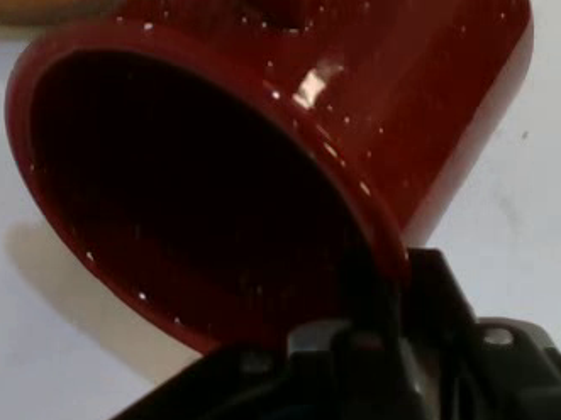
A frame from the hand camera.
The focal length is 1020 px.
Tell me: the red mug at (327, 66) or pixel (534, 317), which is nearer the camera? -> The red mug at (327, 66) is closer.
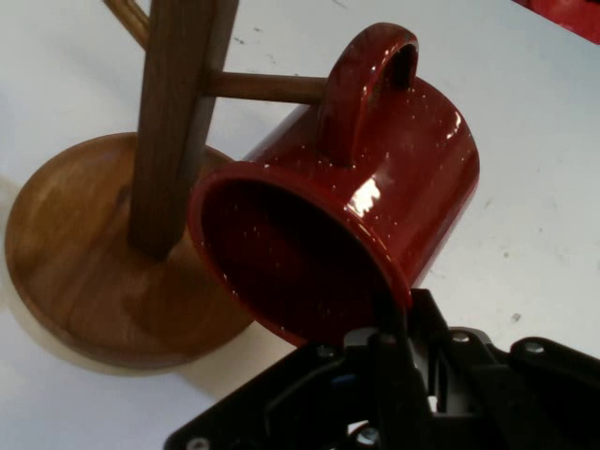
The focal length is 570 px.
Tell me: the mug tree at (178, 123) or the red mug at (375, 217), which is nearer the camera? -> The red mug is closer.
